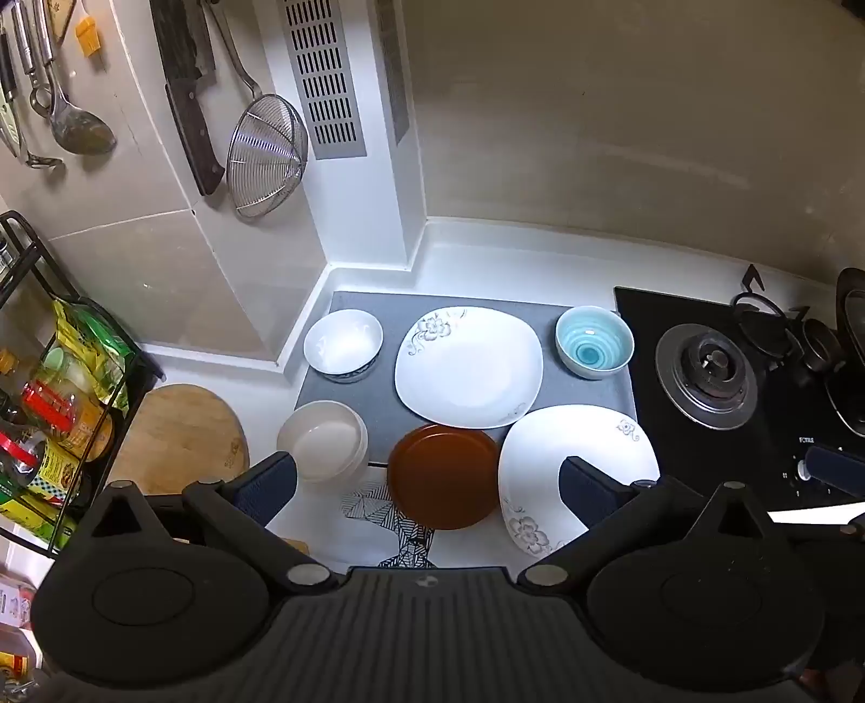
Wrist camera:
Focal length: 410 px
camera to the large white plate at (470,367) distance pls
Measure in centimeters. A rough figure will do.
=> Around 59 centimeters.
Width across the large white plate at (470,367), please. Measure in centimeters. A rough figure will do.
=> Around 21 centimeters.
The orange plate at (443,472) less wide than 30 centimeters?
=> Yes.
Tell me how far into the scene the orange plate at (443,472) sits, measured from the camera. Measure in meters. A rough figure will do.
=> Around 0.51 meters.
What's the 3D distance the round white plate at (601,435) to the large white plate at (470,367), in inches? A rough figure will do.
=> Around 8 inches.
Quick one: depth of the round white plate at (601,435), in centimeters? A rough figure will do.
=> Around 50 centimeters.
